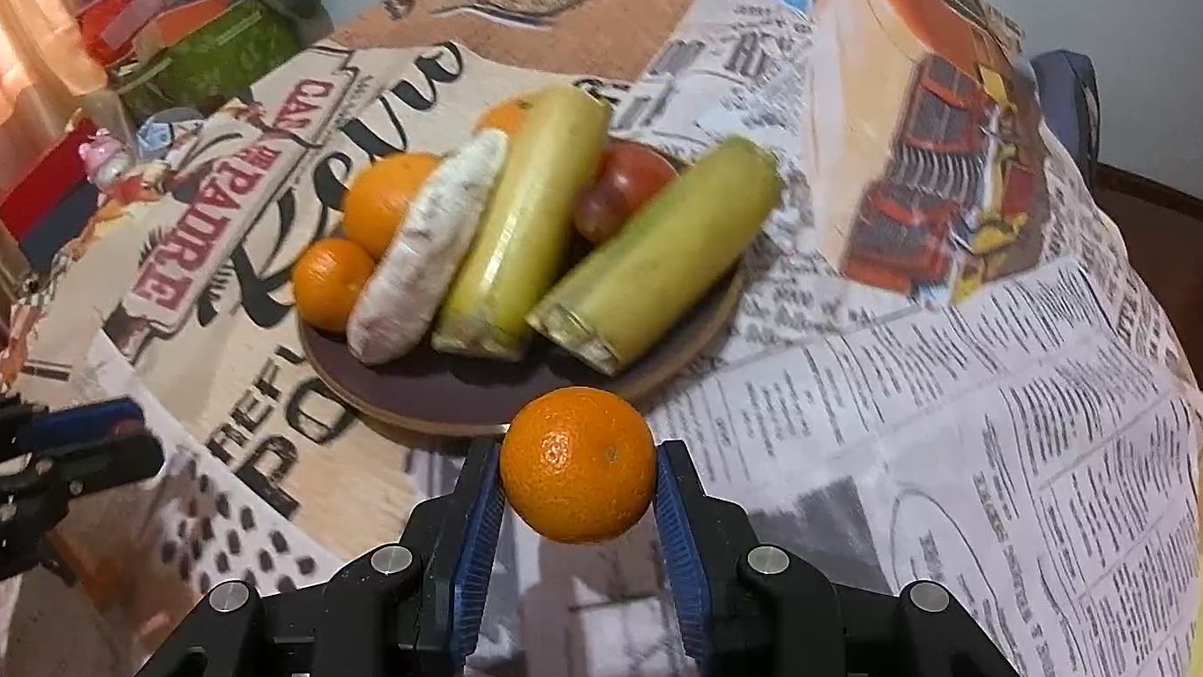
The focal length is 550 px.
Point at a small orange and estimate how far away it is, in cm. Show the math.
Position in the image: (577, 451)
Opposite edges: (499, 464), (654, 464)
Size in pixels = 654 - 499 = 155 px
Real size ≈ 3.2 cm
Distance = focal length · real size / size in pixels = 550 · 3.2 / 155 = 11.4 cm
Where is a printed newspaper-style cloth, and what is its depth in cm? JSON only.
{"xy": [949, 383], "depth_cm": 16.6}
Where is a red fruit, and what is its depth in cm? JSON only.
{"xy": [635, 172], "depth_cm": 21.1}
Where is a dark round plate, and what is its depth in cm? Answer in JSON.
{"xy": [449, 395], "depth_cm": 18.9}
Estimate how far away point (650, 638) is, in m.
0.140
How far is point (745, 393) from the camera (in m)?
0.186
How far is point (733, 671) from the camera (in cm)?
6.4
